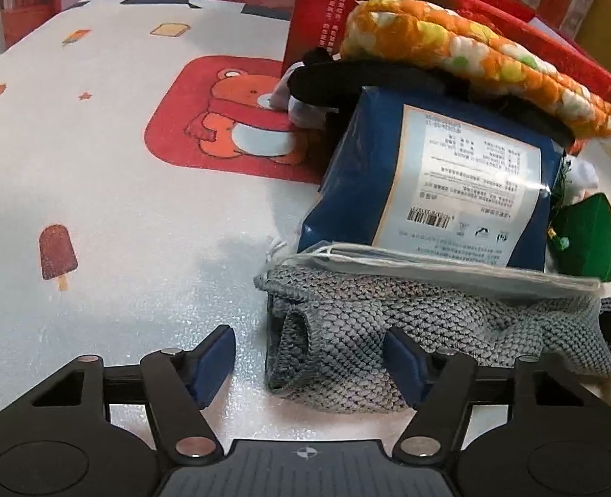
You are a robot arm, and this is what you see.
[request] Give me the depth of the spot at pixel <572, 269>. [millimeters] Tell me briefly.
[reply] Somewhere near 200 millimeters.
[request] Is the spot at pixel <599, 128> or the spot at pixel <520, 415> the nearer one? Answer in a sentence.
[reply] The closer one is the spot at pixel <520, 415>.
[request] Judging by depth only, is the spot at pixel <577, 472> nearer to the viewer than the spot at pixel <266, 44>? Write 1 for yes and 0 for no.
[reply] 1
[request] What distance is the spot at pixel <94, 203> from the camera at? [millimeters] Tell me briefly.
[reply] Maybe 184 millimeters.
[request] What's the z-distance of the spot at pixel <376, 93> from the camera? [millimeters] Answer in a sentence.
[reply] I'd say 171 millimeters.
